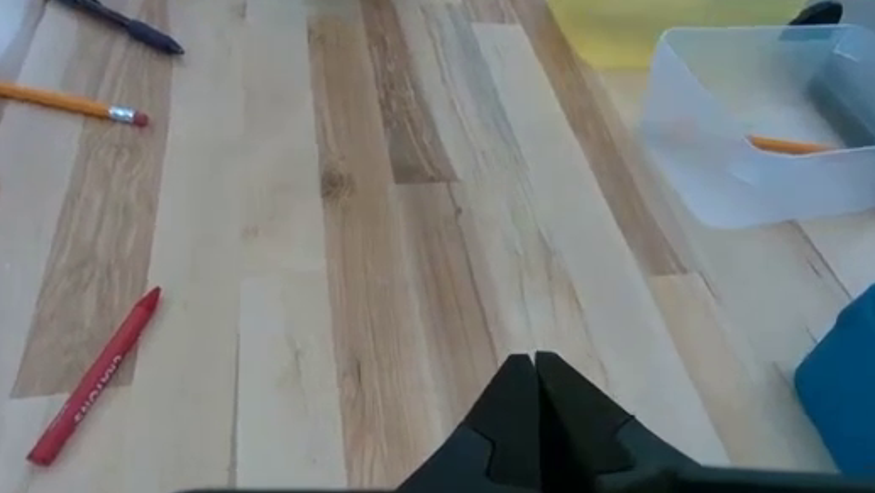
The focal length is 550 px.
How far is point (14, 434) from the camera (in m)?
0.22
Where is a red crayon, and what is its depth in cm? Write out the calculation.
Position in the image: (90, 376)
Opposite edges: (36, 464), (159, 290)
Size in the image = √((159 − 36)² + (464 − 290)²) = 213 px
Actual size ≈ 8.6 cm
Depth = focal length × actual size / size in the image = 550 × 8.6 / 213 = 22.2 cm
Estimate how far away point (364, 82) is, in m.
0.39
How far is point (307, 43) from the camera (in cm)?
40.3
